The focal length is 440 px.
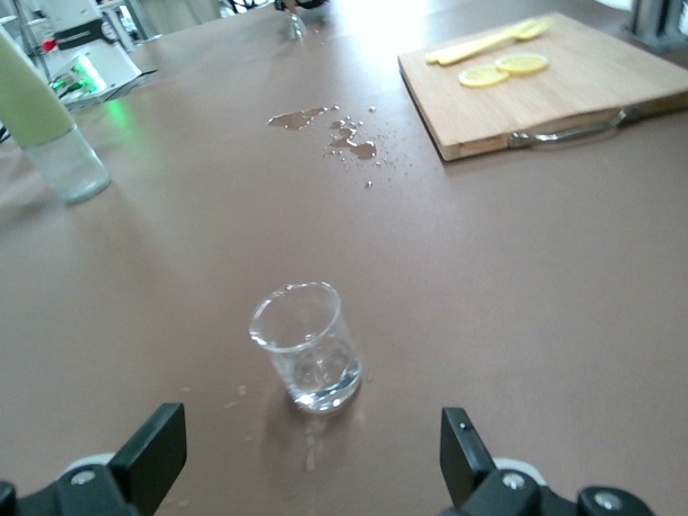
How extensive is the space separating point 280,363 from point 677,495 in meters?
0.181

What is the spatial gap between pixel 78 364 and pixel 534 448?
0.319 metres

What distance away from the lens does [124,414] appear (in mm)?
283

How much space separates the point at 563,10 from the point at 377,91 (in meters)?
0.348

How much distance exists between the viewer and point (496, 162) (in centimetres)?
39.8

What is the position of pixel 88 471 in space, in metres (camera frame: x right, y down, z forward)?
(-0.061, 0.051, 0.104)

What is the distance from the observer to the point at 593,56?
480 mm

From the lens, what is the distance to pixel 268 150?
0.552m

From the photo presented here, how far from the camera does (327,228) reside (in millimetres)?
386

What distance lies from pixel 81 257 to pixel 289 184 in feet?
0.766

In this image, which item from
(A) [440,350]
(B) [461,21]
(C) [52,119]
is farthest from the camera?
(B) [461,21]

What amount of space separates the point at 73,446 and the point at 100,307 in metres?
0.140

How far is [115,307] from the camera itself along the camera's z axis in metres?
0.377

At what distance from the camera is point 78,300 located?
399 mm

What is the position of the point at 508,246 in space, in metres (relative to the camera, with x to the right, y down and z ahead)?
(0.117, -0.008, 0.312)

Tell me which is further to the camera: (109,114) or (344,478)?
(109,114)

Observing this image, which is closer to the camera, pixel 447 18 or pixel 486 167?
pixel 486 167

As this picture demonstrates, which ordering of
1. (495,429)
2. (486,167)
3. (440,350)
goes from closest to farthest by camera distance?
(495,429) < (440,350) < (486,167)

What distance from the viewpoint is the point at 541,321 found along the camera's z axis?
256 mm

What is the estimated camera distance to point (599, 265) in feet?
0.911

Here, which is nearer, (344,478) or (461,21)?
(344,478)

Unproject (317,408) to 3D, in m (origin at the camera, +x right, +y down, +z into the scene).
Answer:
(-0.015, 0.084, 0.245)

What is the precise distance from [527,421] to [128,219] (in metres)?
0.463
